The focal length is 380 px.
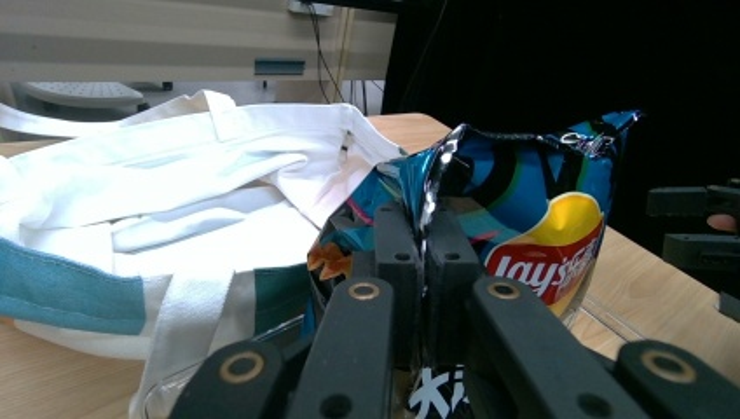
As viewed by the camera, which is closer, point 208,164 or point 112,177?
point 112,177

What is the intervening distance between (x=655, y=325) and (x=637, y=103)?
3.053 feet

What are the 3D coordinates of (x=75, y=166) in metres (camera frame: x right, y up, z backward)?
(-0.230, 0.034, -0.293)

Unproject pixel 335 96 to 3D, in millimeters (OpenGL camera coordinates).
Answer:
(-157, 511, -1713)

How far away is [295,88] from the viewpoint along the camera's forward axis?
75.48 inches

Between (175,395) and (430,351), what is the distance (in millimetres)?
129

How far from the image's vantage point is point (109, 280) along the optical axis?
0.518 ft

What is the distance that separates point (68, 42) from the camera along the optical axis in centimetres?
112.6

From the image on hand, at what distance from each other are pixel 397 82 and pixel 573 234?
4.960 ft

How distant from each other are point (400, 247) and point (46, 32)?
1.47 meters

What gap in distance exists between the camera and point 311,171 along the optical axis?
0.39 metres

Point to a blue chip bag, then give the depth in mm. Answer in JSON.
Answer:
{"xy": [524, 210], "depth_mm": 123}

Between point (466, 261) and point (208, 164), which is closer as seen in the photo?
point (466, 261)

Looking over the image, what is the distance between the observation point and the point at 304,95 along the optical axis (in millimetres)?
1841

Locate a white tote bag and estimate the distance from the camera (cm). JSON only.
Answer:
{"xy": [175, 201], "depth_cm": 33.0}

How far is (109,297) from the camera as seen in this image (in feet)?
0.53

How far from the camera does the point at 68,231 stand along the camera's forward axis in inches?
11.01

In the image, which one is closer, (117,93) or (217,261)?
(217,261)

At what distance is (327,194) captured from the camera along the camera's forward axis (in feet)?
1.28
